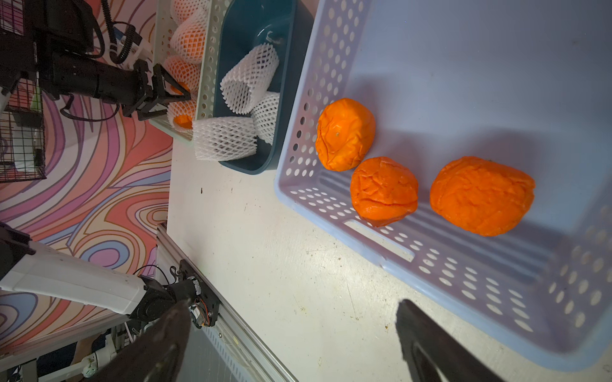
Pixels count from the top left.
Relative to the jaws and in their own frame, the small round orange at (383, 183) is 8 cm right, 0 cm up and 12 cm forward.
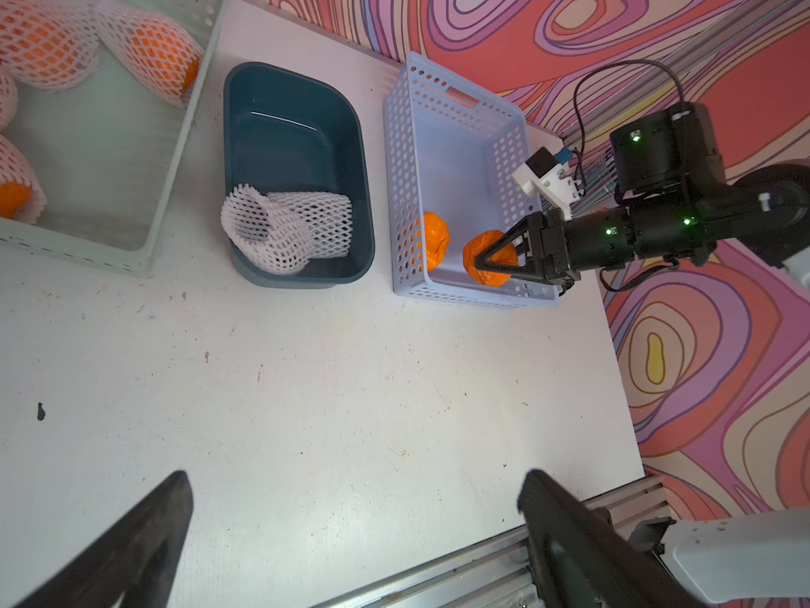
Relative to the jaws and in their own frame, the green basket at (99, 138) is 26 cm left, 7 cm up and 32 cm forward.
